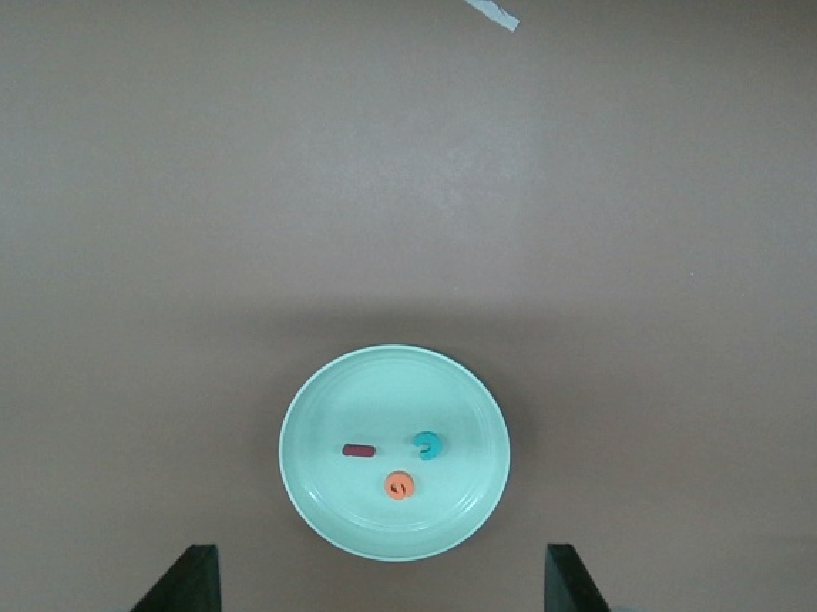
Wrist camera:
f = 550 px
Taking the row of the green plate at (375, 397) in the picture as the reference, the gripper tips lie below it.
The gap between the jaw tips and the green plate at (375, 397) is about 32.1 centimetres.
